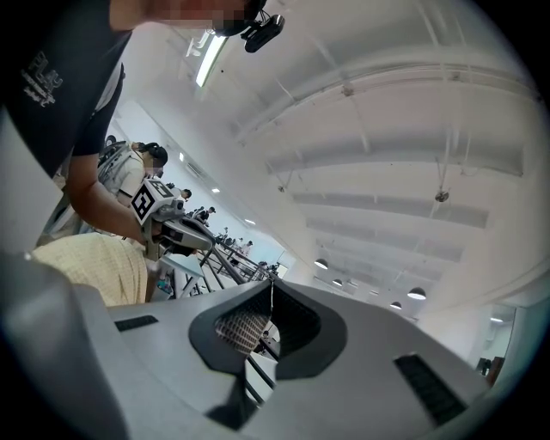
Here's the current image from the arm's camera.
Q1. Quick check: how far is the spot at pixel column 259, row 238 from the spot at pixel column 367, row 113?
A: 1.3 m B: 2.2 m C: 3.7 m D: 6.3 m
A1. D

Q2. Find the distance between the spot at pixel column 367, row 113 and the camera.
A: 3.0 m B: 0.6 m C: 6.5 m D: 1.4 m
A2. D

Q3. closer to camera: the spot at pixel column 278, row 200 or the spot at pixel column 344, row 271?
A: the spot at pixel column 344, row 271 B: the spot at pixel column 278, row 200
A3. B

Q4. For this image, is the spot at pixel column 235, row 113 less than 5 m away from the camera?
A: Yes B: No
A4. A

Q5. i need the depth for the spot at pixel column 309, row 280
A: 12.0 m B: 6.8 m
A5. B

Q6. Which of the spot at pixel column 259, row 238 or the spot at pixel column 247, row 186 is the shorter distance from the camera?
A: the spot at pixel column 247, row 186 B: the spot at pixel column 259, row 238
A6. A

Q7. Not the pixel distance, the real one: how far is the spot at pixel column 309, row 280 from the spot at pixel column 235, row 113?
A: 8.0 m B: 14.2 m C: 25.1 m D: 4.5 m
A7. A

